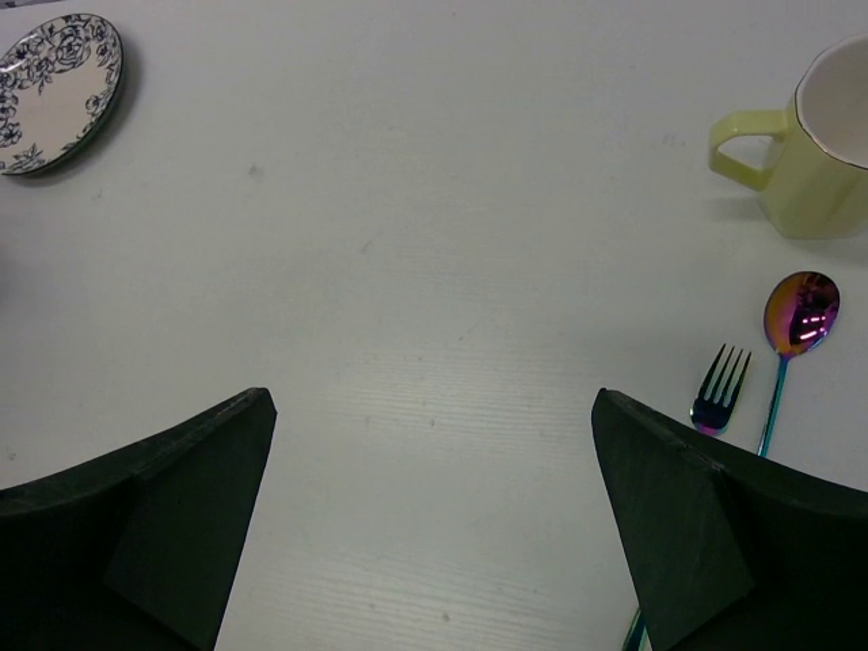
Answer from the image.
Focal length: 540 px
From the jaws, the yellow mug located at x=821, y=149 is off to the right as seen in the photo.
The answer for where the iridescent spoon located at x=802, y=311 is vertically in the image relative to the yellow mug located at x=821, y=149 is down.
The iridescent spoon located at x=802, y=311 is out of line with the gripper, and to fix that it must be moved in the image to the left.
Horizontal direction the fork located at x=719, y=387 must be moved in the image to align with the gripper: left.
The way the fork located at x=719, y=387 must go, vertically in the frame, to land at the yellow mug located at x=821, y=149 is up.
